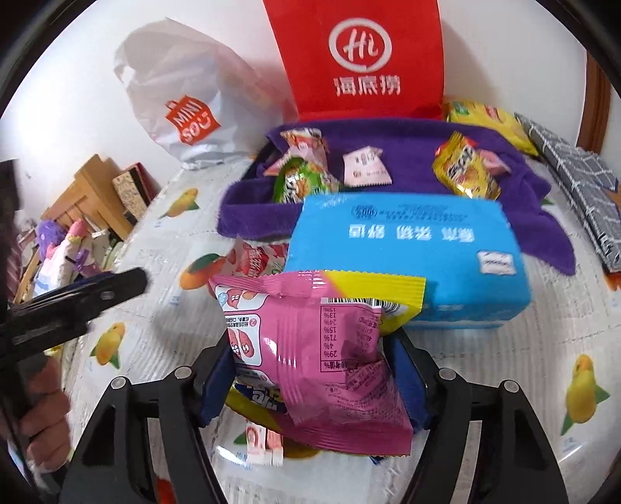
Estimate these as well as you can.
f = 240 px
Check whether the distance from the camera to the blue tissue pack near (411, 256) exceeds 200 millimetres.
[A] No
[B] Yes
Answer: [A] No
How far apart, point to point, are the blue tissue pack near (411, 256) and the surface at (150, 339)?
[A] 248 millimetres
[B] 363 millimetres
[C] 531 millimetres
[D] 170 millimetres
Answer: [A] 248 millimetres
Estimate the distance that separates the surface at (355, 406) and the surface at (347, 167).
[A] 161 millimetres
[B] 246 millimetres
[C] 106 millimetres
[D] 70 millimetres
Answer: [B] 246 millimetres
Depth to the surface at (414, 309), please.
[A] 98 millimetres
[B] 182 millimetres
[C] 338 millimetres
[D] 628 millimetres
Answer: [A] 98 millimetres
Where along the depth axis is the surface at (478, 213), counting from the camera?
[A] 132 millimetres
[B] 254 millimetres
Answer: [A] 132 millimetres
